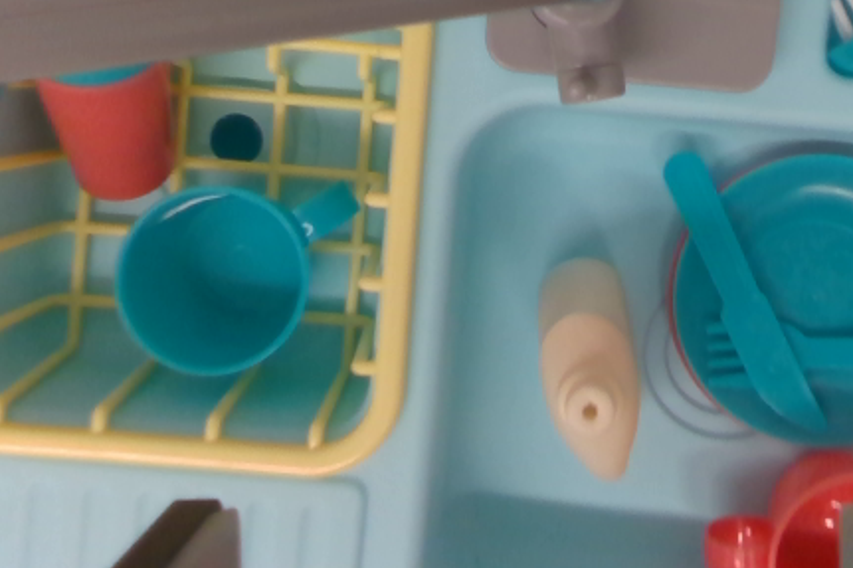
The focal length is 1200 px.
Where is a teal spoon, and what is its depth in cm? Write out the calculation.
Position in the image: (757, 335)
Edges: (673, 158), (799, 425)
Size in the image = sqrt((799 - 673)**2 + (425 - 158)**2) = 295 px
True size ~ 10.1 cm
Distance = focal length * true size / size in the image = 1200 * 10.1 / 295 = 41.1 cm
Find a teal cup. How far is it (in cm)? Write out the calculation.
Position in the image: (214, 262)
Edges: (234, 189), (239, 369)
Size in the image = sqrt((239 - 234)**2 + (369 - 189)**2) = 180 px
True size ~ 6.0 cm
Distance = focal length * true size / size in the image = 1200 * 6.0 / 180 = 40.0 cm
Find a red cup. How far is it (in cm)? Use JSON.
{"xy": [113, 127], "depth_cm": 37.7}
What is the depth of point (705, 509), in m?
0.43
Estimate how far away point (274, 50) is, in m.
0.40
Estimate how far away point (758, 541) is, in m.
0.40
